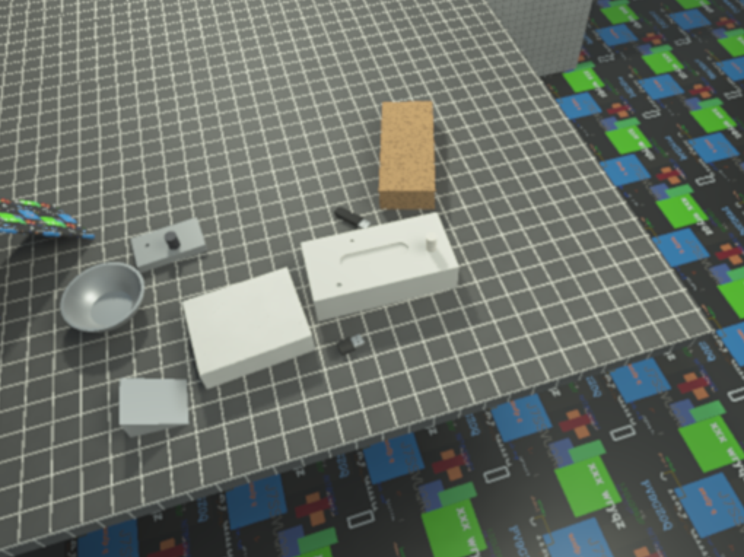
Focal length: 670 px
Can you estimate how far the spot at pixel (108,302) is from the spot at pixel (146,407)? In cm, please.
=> 17
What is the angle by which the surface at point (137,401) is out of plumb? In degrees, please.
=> 60
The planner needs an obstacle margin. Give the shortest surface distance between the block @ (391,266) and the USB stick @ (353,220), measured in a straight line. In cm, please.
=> 3
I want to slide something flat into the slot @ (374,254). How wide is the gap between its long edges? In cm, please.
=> 2
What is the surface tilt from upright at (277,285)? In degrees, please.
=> 90
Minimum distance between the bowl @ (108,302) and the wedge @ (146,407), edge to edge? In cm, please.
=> 7
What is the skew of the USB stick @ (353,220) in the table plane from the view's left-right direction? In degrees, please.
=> 35
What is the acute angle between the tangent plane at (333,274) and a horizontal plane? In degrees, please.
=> 1
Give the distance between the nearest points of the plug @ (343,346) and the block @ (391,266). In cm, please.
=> 3
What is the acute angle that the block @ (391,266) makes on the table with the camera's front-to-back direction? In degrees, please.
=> 80
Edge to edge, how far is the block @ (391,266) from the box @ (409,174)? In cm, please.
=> 4
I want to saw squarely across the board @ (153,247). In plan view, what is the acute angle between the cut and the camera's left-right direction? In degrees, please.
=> 72
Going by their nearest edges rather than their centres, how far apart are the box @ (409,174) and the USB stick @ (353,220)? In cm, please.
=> 3
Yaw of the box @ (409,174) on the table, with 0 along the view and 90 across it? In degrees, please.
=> 6
